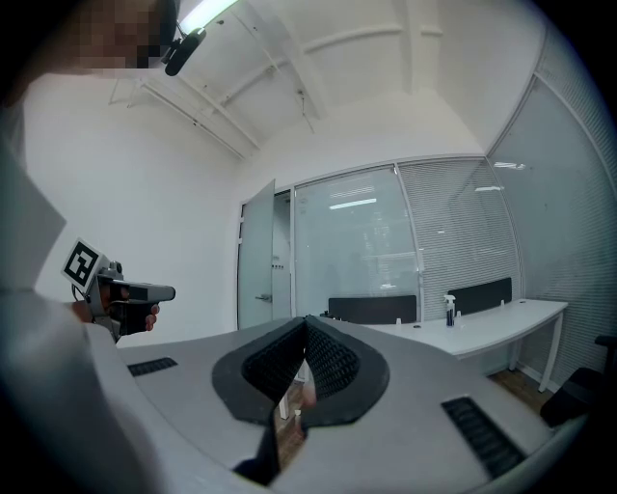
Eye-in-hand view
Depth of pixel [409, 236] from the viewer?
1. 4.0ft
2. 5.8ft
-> 1
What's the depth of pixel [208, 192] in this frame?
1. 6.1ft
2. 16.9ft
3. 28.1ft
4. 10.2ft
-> 1
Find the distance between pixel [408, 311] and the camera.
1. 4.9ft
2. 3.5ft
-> 2
